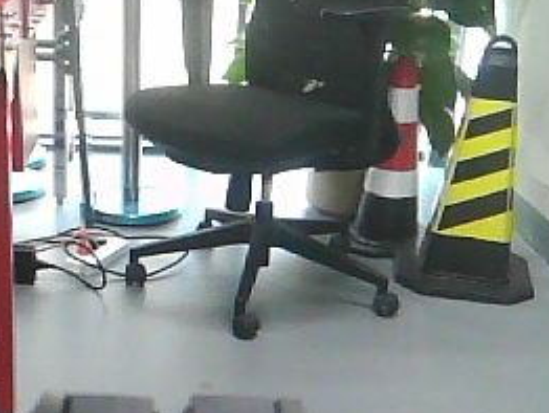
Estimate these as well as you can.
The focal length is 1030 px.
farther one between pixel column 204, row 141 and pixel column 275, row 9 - Pixel column 275, row 9
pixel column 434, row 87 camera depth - 2.7 metres
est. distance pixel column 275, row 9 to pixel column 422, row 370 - 1.0 metres
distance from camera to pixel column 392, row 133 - 2.4 metres
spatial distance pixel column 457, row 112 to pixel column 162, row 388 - 1.3 metres
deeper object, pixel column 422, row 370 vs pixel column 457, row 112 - Pixel column 457, row 112
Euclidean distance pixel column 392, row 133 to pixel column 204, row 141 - 0.5 metres
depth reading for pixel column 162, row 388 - 2.0 metres
